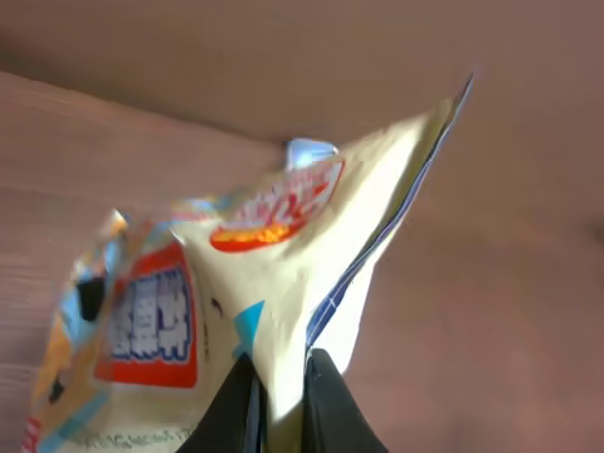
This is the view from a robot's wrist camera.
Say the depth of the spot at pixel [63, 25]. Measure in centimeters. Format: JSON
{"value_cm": 48.7}

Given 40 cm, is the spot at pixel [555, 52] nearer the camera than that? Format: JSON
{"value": false}

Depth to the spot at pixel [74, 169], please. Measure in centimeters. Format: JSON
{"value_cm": 53.0}

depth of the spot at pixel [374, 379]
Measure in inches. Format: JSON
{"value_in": 24.1}

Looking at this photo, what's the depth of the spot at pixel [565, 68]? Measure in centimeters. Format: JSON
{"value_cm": 57.2}

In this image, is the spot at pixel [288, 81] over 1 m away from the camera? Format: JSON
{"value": false}

